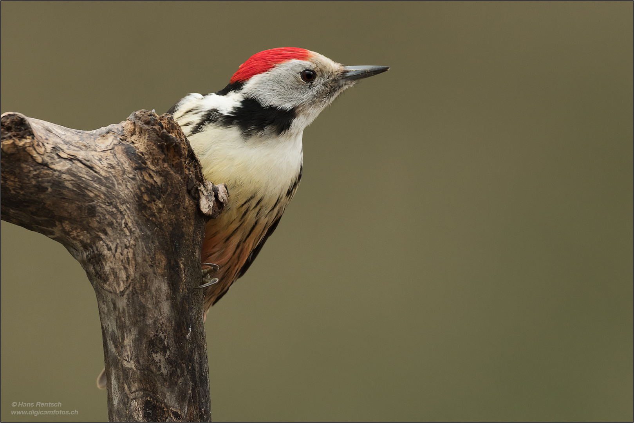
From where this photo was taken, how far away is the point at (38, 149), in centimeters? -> The point at (38, 149) sits about 23.2 cm away.
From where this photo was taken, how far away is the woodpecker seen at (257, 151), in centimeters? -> The woodpecker seen at (257, 151) sits about 29.0 cm away.
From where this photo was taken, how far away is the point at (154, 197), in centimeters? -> The point at (154, 197) sits about 24.7 cm away.
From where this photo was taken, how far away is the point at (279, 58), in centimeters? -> The point at (279, 58) sits about 30.5 cm away.
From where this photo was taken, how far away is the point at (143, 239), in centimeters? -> The point at (143, 239) sits about 24.7 cm away.
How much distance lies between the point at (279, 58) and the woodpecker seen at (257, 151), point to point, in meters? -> My estimate is 0.044 m.
